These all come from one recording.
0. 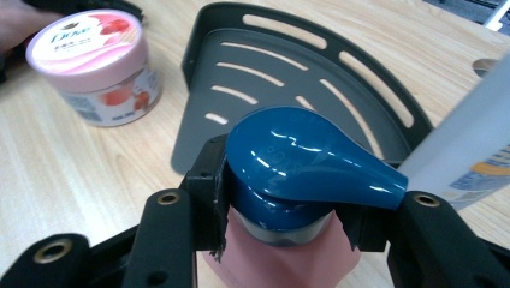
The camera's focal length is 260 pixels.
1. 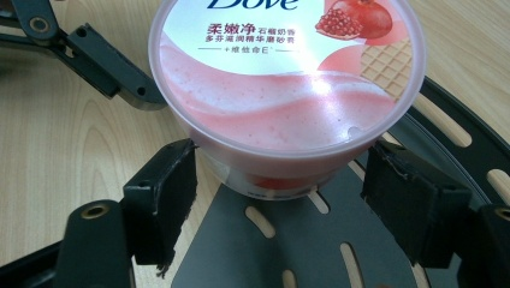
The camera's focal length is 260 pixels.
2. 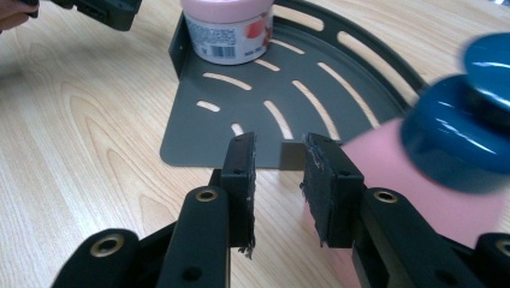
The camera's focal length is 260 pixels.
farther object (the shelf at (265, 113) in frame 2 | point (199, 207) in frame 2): The shelf at (265, 113) in frame 2
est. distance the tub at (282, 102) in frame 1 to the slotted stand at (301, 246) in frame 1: 4.8 in
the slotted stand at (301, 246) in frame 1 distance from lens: 6.4 in
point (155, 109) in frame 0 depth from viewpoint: 10.9 in
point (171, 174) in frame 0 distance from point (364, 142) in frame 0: 7.2 in
